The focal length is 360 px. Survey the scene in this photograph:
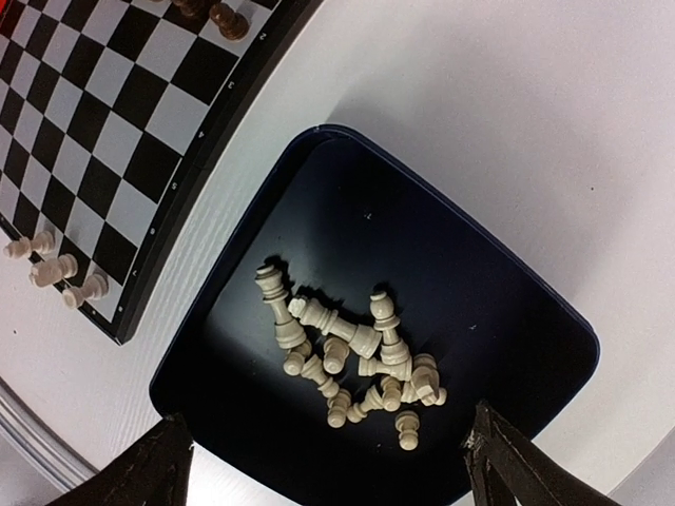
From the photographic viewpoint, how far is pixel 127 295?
21.2 centimetres

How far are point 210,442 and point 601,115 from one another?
0.990 feet

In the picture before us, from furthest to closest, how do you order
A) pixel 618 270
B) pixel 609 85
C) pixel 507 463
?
pixel 618 270 > pixel 609 85 > pixel 507 463

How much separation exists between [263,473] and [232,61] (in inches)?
9.18

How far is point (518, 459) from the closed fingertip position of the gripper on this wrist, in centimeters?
5.2

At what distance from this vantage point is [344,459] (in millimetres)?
224

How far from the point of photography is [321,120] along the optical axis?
189 millimetres

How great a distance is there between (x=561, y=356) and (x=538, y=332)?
3.0cm

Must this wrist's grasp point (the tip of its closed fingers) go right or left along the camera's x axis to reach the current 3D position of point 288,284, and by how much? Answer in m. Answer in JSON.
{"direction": "left", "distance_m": 0.024}

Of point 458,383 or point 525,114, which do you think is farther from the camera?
point 458,383

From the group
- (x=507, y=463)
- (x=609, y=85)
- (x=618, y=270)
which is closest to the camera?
(x=507, y=463)

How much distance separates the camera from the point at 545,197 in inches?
7.19

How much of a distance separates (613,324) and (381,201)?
0.182 m

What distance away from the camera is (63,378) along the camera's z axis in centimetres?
26.2

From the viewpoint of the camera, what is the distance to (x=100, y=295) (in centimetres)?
20.8

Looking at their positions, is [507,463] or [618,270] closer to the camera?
[507,463]

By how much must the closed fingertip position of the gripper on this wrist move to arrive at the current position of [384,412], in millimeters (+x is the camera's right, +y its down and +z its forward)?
(37, 53, 128)

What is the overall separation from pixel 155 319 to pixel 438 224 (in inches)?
7.68

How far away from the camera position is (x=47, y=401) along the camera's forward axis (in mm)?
276

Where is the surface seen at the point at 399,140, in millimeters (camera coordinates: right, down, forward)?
(37, -61, 187)

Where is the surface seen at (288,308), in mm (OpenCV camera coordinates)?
(-24, 31, 204)

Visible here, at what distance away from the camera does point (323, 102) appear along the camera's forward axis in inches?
7.36

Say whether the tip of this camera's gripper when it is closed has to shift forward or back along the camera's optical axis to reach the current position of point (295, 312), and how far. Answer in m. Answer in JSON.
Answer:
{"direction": "forward", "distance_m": 0.108}

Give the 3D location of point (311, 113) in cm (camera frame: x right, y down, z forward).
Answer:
(-1.0, -7.7, 18.9)

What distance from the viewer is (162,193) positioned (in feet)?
0.635

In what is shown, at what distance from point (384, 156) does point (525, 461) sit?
11.3 cm
